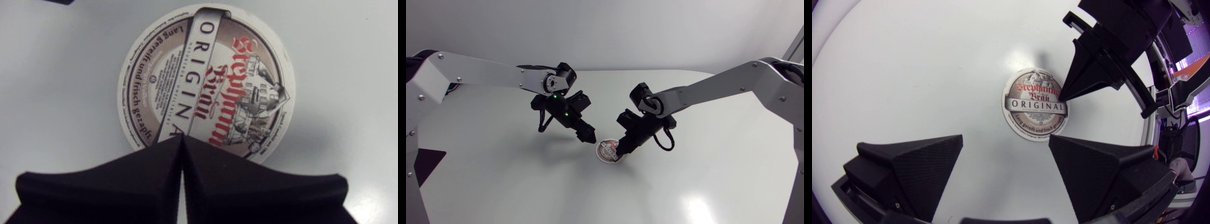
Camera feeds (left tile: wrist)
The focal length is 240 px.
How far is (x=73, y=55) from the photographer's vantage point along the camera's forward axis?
0.514 ft

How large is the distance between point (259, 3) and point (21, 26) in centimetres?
24.1

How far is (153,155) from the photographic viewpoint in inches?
3.83

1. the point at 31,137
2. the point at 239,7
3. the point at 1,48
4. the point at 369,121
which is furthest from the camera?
the point at 1,48

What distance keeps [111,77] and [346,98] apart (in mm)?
138

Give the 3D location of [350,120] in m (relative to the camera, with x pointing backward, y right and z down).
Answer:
(-0.101, 0.076, 0.007)

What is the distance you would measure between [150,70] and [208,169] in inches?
3.03

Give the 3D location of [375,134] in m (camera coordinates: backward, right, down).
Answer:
(-0.096, 0.090, 0.015)

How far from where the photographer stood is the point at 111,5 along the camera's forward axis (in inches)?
5.90

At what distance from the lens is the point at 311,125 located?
0.352 ft

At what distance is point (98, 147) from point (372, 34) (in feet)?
0.582

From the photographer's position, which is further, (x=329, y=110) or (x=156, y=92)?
(x=156, y=92)

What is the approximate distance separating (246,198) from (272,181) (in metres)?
0.016

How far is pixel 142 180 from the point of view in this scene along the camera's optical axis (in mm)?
67

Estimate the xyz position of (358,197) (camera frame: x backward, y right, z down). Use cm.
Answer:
(-9.6, 8.2, 4.7)

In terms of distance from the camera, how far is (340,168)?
10.1 cm

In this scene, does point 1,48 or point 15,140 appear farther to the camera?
point 1,48

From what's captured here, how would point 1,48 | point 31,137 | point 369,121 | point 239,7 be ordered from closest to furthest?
point 369,121, point 239,7, point 31,137, point 1,48

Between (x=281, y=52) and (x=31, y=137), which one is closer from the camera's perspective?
(x=281, y=52)

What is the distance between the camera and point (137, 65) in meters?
0.137

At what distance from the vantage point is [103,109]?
0.143 meters

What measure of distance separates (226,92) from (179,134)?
33 mm

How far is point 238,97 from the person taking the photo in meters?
0.118
